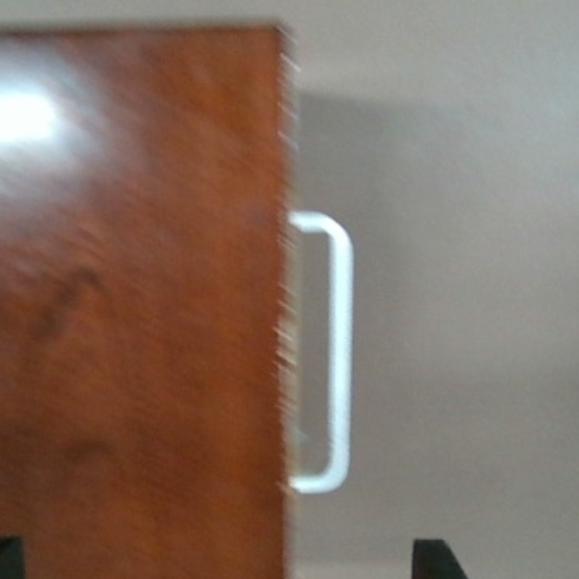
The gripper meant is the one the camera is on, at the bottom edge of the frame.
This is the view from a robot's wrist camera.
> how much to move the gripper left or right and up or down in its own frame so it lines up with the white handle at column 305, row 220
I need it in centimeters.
4.7 centimeters to the right; 11.4 centimeters up
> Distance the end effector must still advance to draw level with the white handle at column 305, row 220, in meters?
0.373 meters
